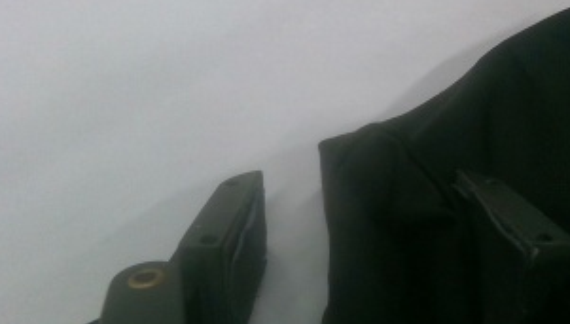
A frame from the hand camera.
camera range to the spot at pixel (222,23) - 14.7 cm
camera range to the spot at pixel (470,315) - 8.2 cm
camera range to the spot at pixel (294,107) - 13.1 cm
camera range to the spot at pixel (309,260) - 9.4 cm
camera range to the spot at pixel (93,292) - 9.8 cm
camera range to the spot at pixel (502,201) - 8.3 cm
